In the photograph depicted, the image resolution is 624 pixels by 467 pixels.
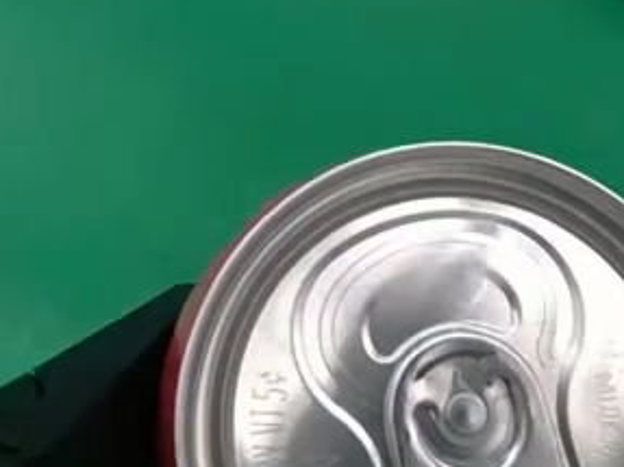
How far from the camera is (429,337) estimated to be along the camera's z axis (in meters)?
0.08

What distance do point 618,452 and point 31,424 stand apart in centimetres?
5.9

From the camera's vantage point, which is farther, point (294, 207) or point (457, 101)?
point (457, 101)

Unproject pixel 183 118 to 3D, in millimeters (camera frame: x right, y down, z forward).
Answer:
(-38, -35, 213)

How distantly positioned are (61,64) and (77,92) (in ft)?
0.04

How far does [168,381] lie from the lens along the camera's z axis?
79 mm

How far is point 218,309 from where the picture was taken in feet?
0.27

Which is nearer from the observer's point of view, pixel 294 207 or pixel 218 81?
pixel 294 207

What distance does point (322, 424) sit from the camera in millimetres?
77

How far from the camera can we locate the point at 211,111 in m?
0.21

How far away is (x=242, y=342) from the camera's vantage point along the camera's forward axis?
0.08 meters

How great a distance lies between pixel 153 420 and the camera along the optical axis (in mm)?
83

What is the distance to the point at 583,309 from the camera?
0.260ft

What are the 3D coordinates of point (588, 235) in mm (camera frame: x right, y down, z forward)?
(33, 0, 82)

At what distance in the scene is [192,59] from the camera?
218 millimetres

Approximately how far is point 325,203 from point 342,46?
0.460 ft

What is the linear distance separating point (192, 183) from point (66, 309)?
0.161 ft

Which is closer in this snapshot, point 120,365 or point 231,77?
point 120,365

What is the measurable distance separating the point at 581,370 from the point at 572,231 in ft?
0.05

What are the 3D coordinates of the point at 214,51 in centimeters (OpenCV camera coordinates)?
(-3.0, -5.7, 21.8)

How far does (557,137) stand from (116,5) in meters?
0.14
